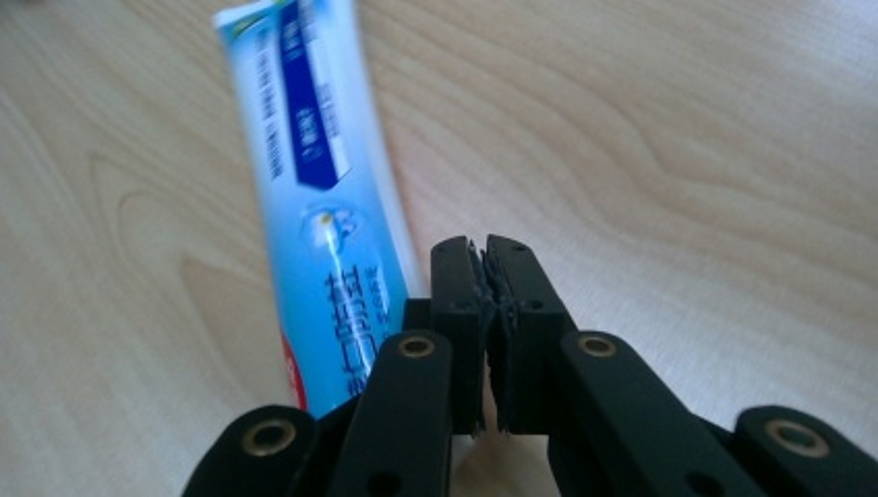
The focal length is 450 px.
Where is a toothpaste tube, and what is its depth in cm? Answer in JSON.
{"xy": [346, 272], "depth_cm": 12.4}
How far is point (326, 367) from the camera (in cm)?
10.8
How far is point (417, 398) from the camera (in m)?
0.061
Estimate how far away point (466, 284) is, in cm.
8.8
